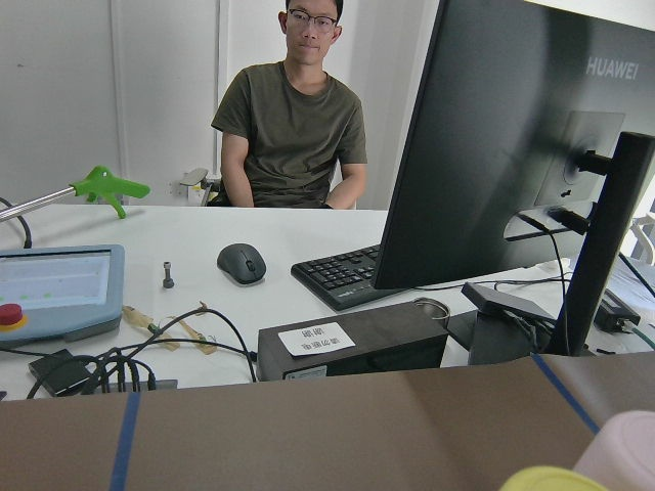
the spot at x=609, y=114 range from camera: 578 millimeters
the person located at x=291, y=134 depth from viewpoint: 1544 millimeters
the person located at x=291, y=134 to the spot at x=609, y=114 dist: 1091 millimeters
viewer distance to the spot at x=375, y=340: 573 millimeters
